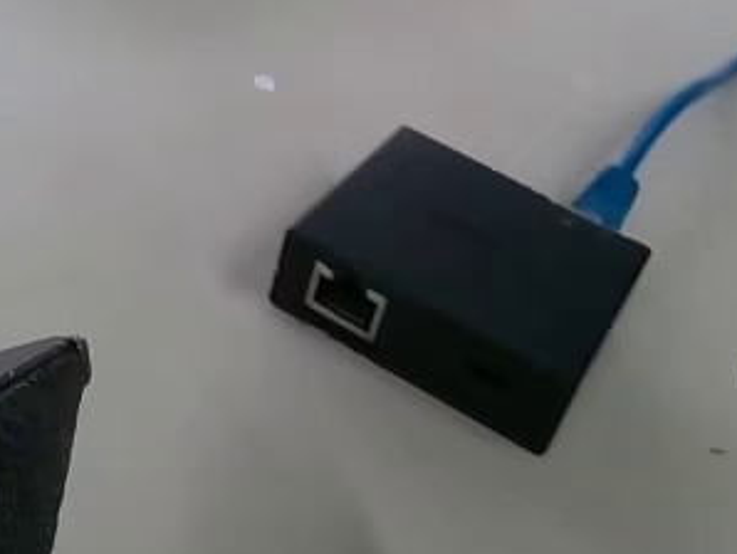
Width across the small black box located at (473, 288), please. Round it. 6 cm
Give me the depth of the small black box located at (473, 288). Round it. 17 cm
